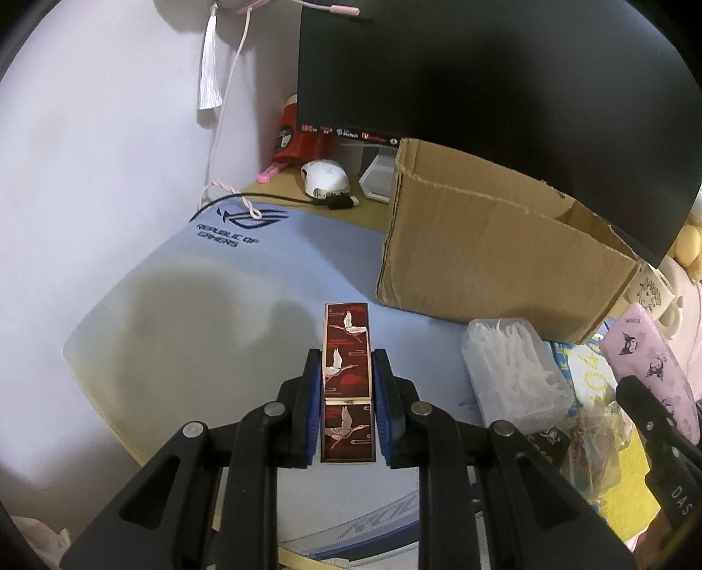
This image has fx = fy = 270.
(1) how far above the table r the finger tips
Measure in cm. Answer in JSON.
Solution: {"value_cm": 4.0}
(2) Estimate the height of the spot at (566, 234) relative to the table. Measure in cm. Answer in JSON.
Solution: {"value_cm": 10.7}
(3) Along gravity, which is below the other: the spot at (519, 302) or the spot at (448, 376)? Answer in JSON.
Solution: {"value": "spot at (448, 376)"}
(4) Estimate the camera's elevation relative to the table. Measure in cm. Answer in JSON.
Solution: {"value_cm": 15.4}
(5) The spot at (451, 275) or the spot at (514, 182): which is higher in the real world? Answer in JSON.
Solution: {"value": "spot at (514, 182)"}
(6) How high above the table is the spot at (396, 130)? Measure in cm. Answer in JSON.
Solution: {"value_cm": 10.8}
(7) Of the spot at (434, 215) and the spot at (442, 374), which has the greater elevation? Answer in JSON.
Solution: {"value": "spot at (434, 215)"}
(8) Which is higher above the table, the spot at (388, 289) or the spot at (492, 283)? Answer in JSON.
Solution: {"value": "spot at (492, 283)"}
